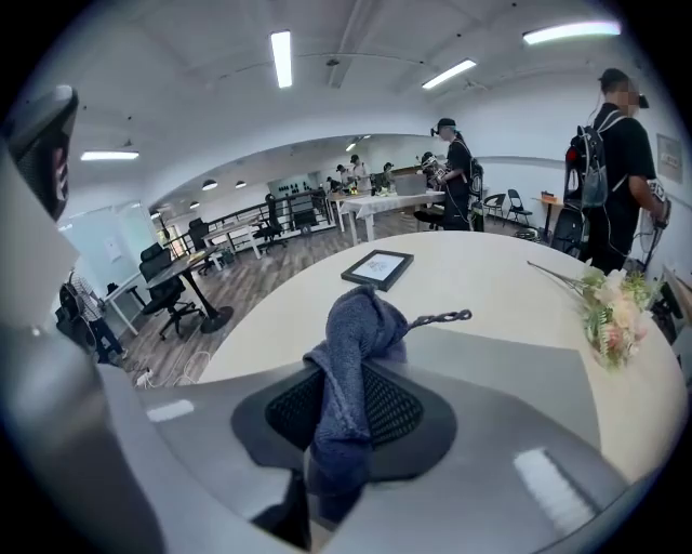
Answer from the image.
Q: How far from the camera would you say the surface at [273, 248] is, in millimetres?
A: about 3427 millimetres
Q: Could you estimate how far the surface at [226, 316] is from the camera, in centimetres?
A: about 152 centimetres
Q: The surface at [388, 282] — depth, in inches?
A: about 12 inches
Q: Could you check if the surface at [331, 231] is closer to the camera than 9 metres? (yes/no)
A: yes
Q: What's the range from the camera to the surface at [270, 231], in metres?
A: about 3.04 metres
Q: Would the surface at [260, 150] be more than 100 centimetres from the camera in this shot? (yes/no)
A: yes
